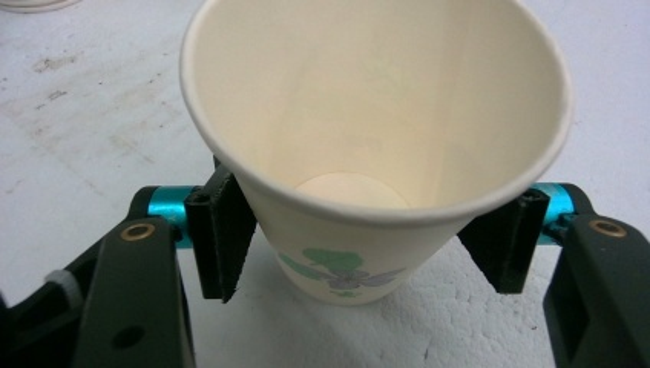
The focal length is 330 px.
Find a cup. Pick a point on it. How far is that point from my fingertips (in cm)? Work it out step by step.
Where the fingertips would meet: at (351, 203), depth ≈ 11.2 cm
Cup: at (380, 108), depth ≈ 9.9 cm
Forward = object depth − fingertip depth = 9.9 − 11.2 = -1.3 cm
Right of the fingertips ≈ 0.8 cm
Down from the fingertips ≈ -2.9 cm
Straight-line distance = √(forward² + right² + down²) = √((-1.3)² + 0.8² + (-2.9)²) = 3.3 cm
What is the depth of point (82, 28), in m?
0.209
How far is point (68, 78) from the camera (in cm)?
17.9
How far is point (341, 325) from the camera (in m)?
0.107
